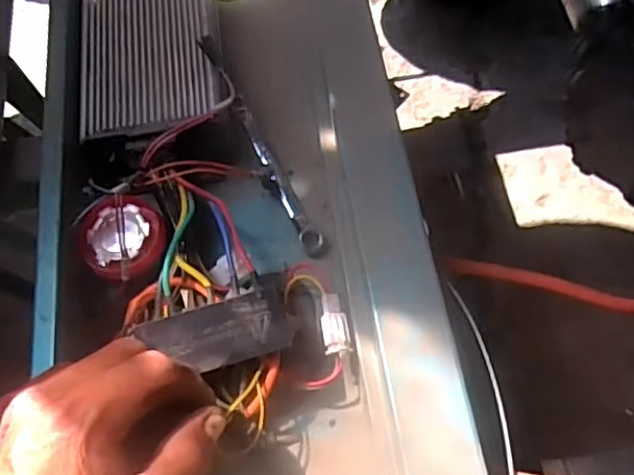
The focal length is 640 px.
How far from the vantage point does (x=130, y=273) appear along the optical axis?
1.249ft

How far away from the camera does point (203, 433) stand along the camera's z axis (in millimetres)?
296

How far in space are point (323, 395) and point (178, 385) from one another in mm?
114

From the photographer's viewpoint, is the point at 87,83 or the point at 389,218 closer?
the point at 389,218

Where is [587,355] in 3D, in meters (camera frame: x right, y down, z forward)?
(0.275, 0.120, 0.666)

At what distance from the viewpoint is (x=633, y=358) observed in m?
0.65

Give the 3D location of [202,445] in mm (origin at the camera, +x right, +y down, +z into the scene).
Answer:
(-52, 95, 292)

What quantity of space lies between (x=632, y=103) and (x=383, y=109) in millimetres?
209

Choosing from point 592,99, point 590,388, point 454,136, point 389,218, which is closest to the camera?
point 389,218

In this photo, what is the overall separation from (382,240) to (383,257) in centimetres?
1.1

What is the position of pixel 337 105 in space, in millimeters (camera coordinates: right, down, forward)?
(13, -85, 415)

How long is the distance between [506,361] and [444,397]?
1.304ft

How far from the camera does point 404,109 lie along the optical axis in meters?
0.84

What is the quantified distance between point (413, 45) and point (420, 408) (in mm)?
699

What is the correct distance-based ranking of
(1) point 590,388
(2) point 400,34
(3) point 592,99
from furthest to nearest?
(2) point 400,34, (1) point 590,388, (3) point 592,99

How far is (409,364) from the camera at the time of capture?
13.18 inches

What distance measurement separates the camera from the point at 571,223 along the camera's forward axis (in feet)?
2.50

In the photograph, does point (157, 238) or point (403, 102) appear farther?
point (403, 102)

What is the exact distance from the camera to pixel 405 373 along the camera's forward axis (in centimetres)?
33.4

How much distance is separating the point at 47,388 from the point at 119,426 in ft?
0.12

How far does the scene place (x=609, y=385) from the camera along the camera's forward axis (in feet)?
2.16

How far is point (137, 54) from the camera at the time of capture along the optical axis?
17.79 inches
